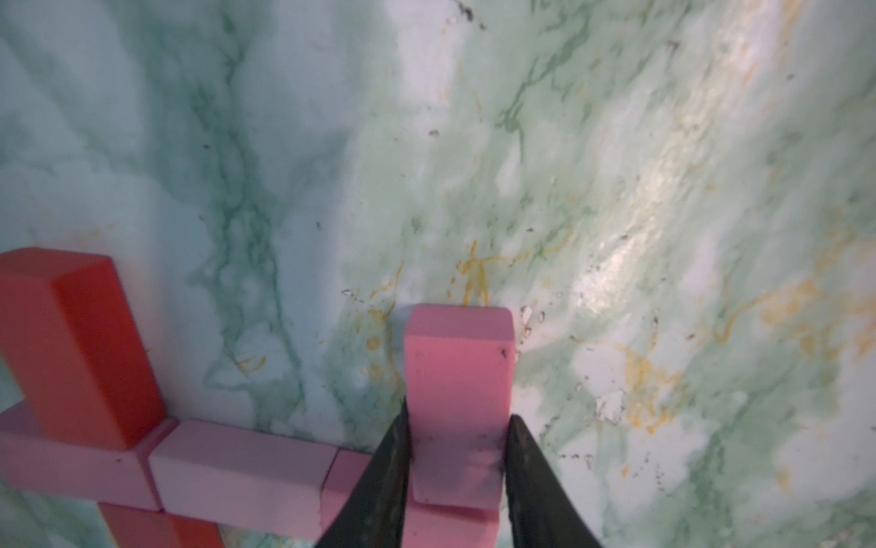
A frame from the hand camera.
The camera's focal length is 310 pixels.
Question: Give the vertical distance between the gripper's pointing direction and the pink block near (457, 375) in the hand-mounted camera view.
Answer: 2.6 cm up

